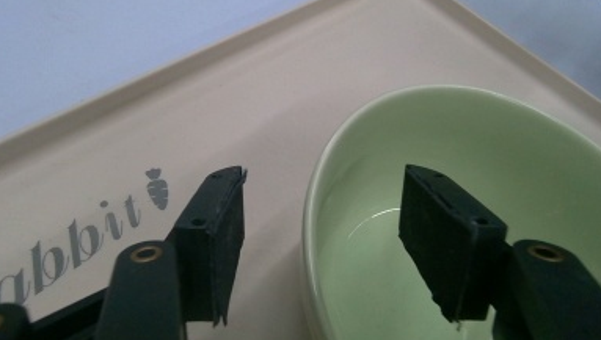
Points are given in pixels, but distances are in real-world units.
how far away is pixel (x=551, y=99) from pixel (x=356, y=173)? about 191 millimetres
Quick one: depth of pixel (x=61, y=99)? about 152 millimetres
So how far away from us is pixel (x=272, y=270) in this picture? about 136 millimetres
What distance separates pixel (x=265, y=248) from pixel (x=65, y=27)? about 158 millimetres
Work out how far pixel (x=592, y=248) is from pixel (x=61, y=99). about 223 millimetres
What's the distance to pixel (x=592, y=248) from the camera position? about 121 millimetres
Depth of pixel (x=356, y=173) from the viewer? about 133 millimetres
